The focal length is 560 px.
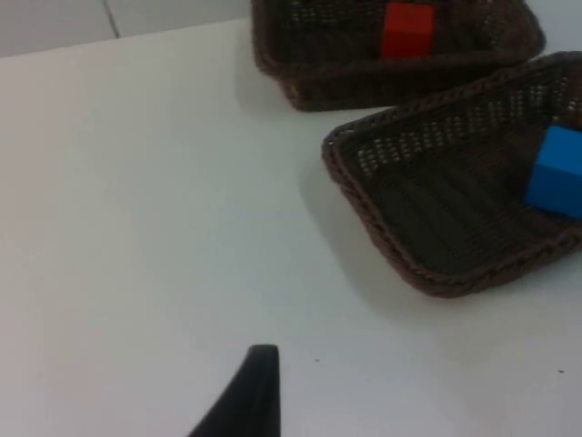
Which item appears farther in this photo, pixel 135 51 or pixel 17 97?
pixel 135 51

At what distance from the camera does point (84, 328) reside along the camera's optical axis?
0.45m

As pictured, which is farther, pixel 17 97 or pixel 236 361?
pixel 17 97

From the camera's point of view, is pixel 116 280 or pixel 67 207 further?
pixel 67 207

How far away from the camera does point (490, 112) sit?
537 mm

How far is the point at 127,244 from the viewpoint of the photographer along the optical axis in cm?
50.5

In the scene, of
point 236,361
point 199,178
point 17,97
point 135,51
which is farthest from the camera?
point 135,51

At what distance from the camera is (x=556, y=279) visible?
45.8 centimetres

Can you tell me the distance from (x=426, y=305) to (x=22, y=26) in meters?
0.58

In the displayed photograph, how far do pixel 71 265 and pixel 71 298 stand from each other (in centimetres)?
3.6

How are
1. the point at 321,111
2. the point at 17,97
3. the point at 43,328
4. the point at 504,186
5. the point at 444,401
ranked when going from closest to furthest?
1. the point at 444,401
2. the point at 43,328
3. the point at 504,186
4. the point at 321,111
5. the point at 17,97

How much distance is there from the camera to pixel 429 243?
1.547 ft

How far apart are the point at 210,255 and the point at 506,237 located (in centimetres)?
25.4

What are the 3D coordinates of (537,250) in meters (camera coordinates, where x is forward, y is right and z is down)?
(0.399, 0.173, 0.016)

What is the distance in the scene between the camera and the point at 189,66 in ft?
2.22

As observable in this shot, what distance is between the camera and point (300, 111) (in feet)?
2.00

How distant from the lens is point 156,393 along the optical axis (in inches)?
16.29

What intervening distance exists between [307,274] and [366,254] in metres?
0.06

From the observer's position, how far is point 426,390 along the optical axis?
404mm

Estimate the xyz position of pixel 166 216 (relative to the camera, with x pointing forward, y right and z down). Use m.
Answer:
(0.524, -0.119, -0.012)

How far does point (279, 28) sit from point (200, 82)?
0.374 ft

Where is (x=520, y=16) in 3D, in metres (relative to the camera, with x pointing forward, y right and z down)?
(0.594, 0.239, -0.223)

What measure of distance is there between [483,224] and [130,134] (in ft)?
1.22
